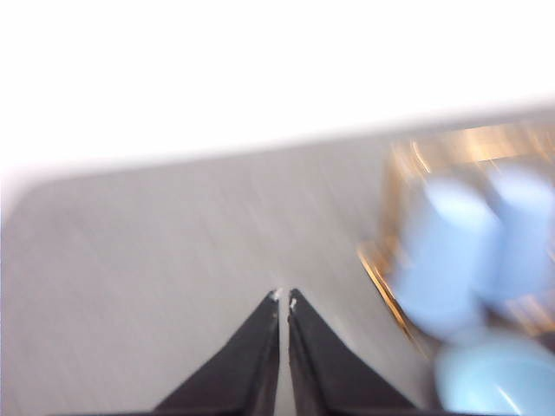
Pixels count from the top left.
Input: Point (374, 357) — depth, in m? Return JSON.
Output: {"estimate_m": 0.409}
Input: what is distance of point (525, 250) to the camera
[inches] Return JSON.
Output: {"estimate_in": 14.6}
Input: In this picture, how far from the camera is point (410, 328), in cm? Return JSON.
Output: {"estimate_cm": 43.1}
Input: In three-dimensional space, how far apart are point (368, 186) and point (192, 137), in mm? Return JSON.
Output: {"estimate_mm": 362}
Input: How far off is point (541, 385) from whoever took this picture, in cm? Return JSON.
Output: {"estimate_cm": 34.1}
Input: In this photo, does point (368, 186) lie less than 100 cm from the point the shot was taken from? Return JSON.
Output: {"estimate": true}
